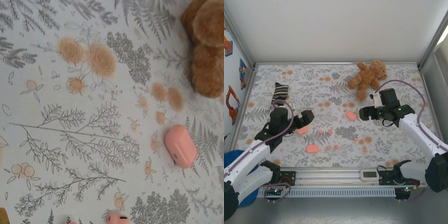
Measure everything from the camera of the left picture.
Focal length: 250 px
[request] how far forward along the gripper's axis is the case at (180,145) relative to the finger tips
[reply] 22.2 centimetres
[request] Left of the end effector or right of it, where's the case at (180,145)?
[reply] right
